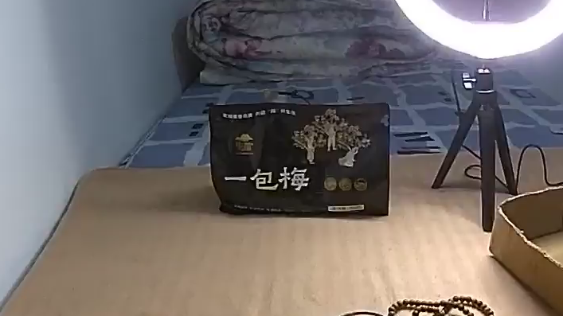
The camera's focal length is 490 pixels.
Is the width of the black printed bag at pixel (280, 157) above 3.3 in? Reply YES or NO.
YES
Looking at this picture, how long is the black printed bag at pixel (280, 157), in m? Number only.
0.230
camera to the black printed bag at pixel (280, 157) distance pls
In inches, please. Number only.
24.6
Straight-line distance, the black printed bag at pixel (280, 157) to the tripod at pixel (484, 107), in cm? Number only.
26.9
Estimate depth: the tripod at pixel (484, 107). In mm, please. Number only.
598
